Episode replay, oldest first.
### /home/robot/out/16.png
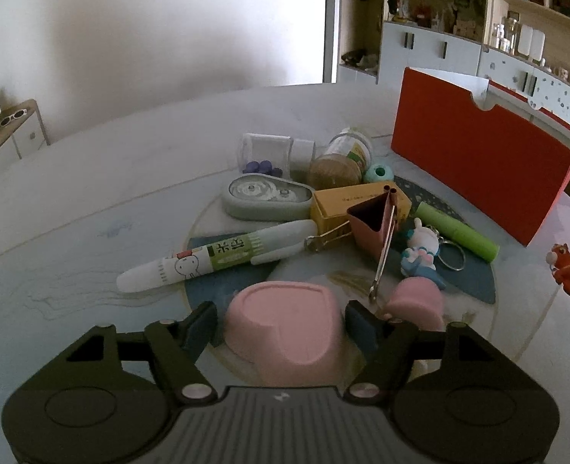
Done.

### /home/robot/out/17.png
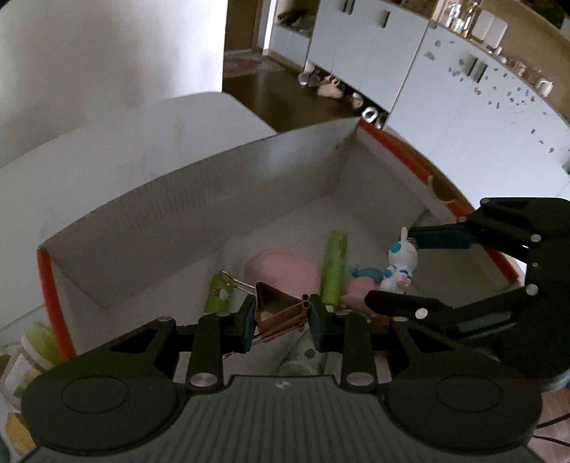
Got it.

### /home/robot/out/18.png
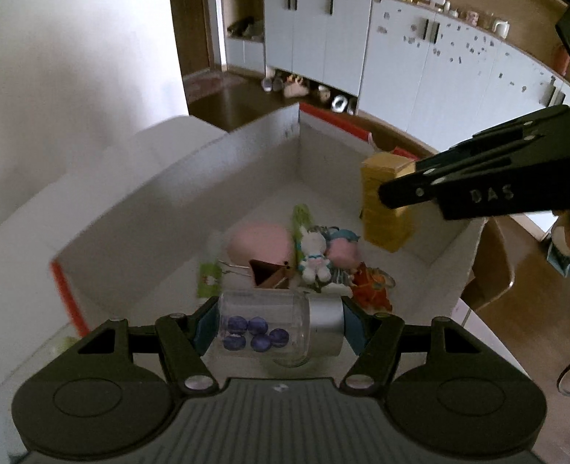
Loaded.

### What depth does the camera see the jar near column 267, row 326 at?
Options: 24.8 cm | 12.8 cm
12.8 cm

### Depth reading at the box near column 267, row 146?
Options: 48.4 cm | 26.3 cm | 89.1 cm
26.3 cm

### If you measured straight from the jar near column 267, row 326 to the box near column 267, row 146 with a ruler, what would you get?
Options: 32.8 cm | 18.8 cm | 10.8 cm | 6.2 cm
18.8 cm

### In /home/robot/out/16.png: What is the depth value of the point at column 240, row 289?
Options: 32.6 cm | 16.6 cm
16.6 cm

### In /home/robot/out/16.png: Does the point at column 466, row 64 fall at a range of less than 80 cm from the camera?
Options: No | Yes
No

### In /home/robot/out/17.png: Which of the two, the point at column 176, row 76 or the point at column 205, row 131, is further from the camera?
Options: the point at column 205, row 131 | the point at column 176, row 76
the point at column 176, row 76

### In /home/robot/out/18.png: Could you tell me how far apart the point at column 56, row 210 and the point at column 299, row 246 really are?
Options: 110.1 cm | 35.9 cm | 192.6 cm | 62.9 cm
35.9 cm

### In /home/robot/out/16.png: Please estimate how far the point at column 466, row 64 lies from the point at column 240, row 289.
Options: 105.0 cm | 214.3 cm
214.3 cm

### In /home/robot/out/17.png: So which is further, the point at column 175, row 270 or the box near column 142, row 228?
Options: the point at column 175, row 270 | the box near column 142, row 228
the point at column 175, row 270

